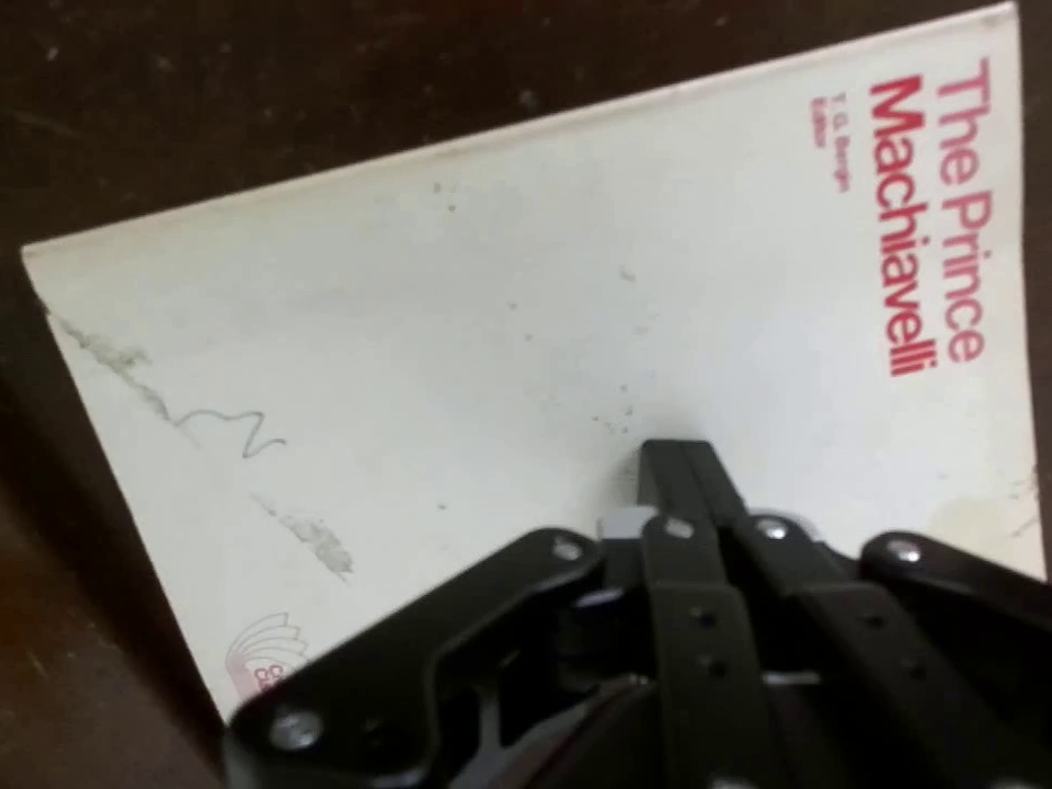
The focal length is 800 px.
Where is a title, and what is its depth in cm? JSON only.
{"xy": [910, 255], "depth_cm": 16.3}
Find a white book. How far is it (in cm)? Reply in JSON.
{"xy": [388, 343], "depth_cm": 16.5}
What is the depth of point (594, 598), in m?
0.119
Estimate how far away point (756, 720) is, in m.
0.078
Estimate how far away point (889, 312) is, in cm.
16.7
